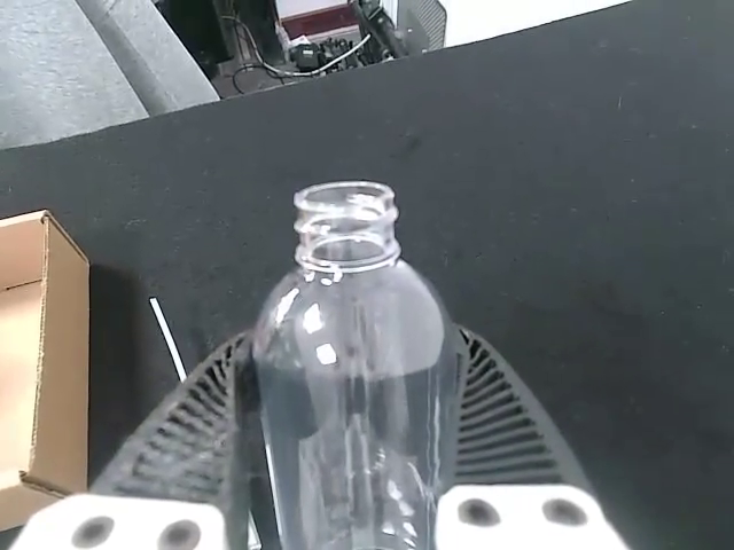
The camera is separated from pixel (684, 398) by 24 centimetres.
Straight-line distance, pixel (565, 484) to pixel (684, 398): 20 centimetres.
The estimated depth of pixel (452, 518) from the camera is 8 centimetres.
